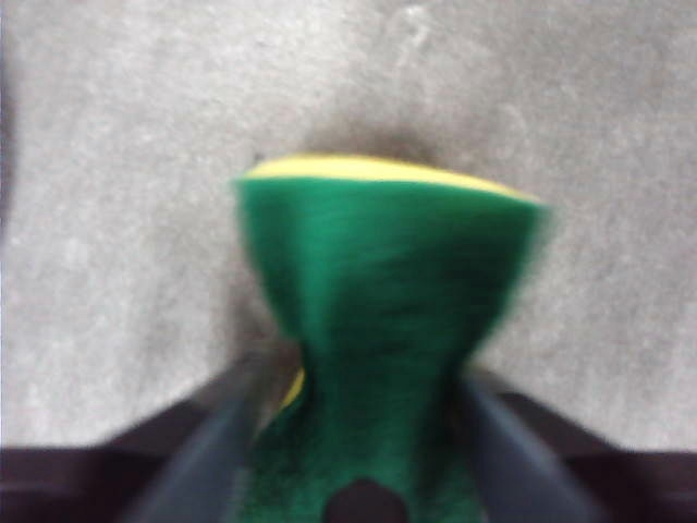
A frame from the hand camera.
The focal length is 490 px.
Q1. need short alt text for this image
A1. Green and yellow fabric near a gripper

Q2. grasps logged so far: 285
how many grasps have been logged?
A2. 285 grasps have been logged so far.

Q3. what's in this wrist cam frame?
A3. A green piece of what looks like fabric with a yellow edge sits over a speckled grey surface, with blurry dark gripper parts along the bottom.

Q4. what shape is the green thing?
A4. It flares out wide at the top and narrows toward the middle.

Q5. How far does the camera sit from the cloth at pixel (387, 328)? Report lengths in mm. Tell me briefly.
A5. 115 mm or so.

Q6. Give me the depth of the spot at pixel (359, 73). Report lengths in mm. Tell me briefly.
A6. 134 mm.

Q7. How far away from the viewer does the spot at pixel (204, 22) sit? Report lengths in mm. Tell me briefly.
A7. Somewhere near 133 mm.

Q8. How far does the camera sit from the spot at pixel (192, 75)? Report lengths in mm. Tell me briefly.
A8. The spot at pixel (192, 75) sits about 133 mm away.

